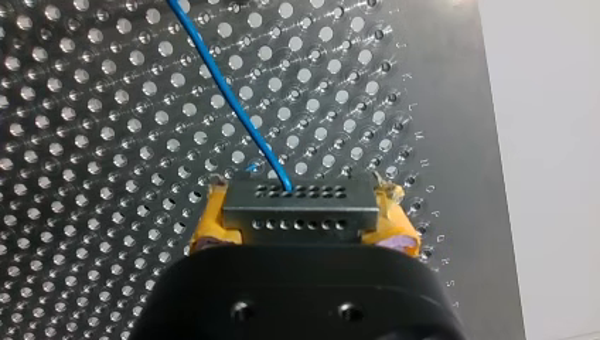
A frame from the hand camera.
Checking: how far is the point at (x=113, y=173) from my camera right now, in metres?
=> 0.302m
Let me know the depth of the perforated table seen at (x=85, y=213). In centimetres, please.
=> 31.3cm
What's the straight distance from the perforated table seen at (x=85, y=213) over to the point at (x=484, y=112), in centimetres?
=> 28.9cm
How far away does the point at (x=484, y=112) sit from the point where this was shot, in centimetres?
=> 27.8cm
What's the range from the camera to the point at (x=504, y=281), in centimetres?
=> 32.1cm
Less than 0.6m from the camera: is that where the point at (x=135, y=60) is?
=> yes
